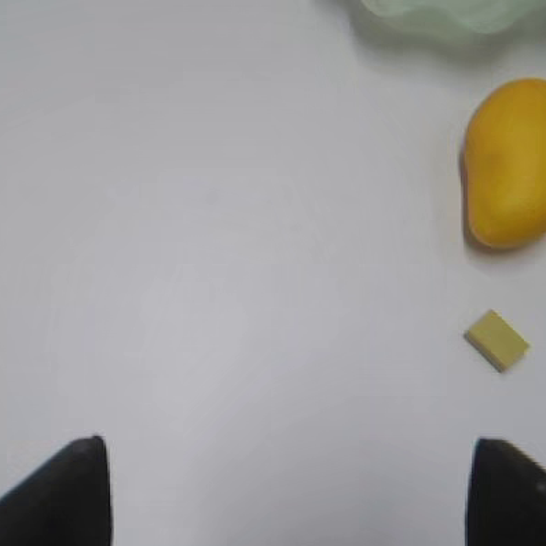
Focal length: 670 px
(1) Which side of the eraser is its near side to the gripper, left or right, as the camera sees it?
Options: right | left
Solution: left
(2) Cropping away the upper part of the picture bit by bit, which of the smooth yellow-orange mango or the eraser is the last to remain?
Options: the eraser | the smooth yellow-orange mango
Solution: the eraser
